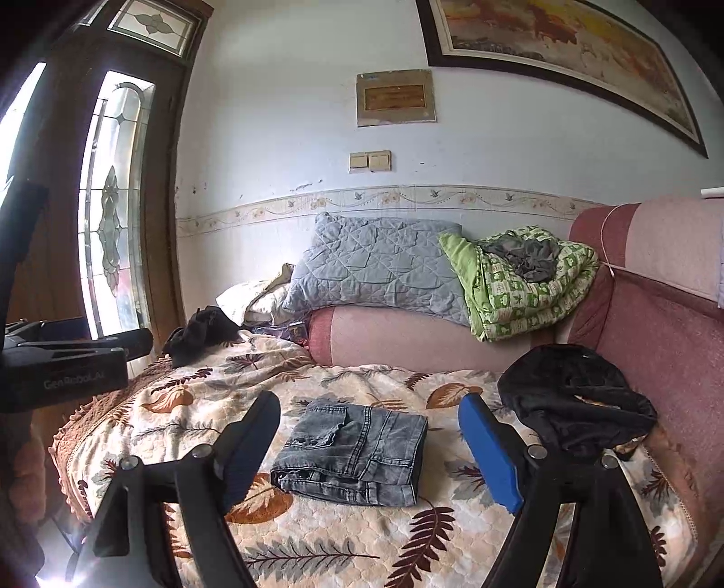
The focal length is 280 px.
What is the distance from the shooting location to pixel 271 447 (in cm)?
47.7

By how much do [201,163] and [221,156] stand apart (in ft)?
0.497

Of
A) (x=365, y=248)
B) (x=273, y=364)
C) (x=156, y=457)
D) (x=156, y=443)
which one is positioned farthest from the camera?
(x=365, y=248)

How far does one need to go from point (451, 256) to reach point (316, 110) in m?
0.893

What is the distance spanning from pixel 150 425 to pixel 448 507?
0.642 m

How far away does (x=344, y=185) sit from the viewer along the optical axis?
104.0cm

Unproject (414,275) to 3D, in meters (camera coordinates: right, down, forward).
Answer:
(0.138, -0.126, 0.798)

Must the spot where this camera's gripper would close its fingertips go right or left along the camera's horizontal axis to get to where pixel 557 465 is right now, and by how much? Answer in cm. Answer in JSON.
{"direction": "right", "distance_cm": 6.2}

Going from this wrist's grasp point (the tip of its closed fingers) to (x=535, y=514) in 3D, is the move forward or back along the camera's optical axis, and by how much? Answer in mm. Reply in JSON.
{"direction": "back", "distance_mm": 79}

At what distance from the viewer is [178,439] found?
442mm

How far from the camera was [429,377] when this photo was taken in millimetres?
764

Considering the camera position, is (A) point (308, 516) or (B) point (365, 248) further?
(B) point (365, 248)

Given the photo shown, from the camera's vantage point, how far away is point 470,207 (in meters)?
0.956

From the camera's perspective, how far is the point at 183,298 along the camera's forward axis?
127.4cm

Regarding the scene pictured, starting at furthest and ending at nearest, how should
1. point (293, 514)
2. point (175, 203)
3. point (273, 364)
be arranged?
1. point (175, 203)
2. point (273, 364)
3. point (293, 514)

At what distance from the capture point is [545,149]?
2.667 feet

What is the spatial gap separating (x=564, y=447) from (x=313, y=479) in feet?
1.461

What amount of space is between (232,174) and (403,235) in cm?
92.4

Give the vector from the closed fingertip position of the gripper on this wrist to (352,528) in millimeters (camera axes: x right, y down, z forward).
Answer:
(-21, 254, 177)

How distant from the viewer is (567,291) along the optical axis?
0.659m

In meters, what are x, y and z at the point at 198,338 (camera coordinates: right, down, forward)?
(-0.597, 0.068, 0.857)

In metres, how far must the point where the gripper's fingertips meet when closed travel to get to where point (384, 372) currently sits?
0.671

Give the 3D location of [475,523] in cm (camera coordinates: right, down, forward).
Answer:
(15.3, 29.0, 29.3)

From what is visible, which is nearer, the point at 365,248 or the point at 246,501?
the point at 246,501

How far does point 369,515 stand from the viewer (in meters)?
0.329

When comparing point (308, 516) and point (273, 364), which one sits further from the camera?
point (273, 364)

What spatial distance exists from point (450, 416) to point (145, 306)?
1381 millimetres
